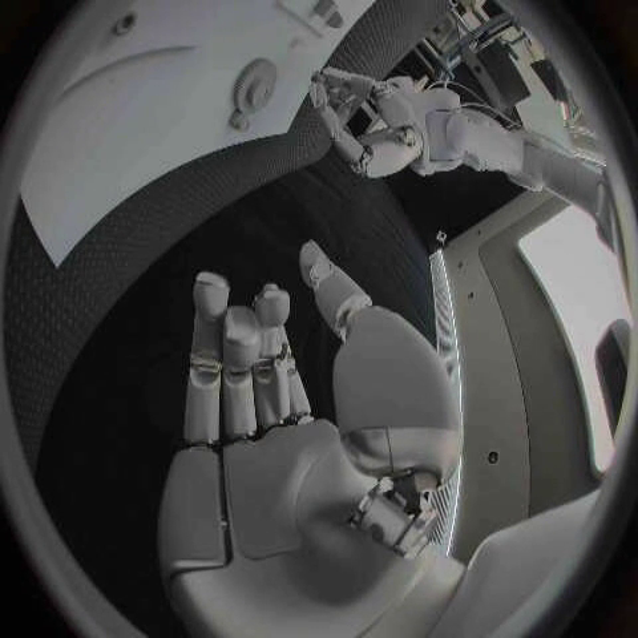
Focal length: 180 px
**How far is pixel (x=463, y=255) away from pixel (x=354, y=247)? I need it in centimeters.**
About 214.2 cm.

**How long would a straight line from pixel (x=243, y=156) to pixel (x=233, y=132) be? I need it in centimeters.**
About 7.6 cm.

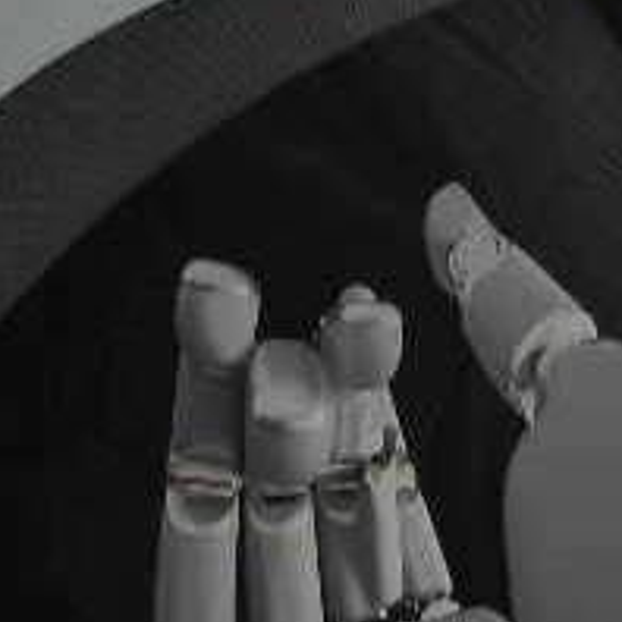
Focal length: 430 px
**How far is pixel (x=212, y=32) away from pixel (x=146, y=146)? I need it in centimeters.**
About 7.4 cm.

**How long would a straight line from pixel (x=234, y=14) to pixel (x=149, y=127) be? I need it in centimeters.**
About 8.1 cm.

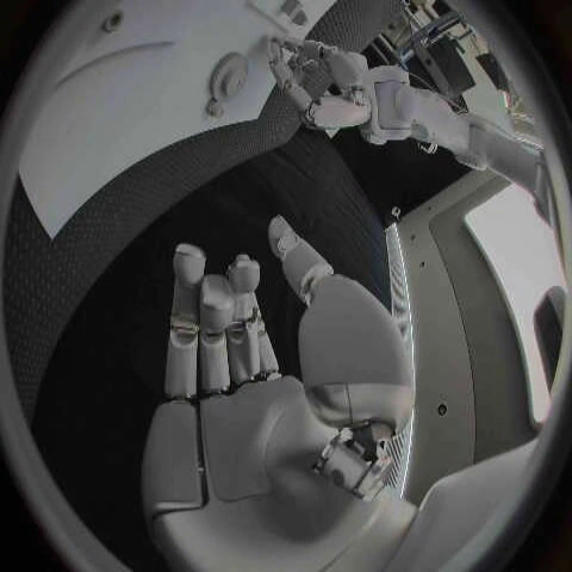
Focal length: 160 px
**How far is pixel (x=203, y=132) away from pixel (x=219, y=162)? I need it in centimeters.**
About 11.6 cm.

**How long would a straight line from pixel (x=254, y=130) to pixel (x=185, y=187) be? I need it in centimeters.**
About 21.1 cm.

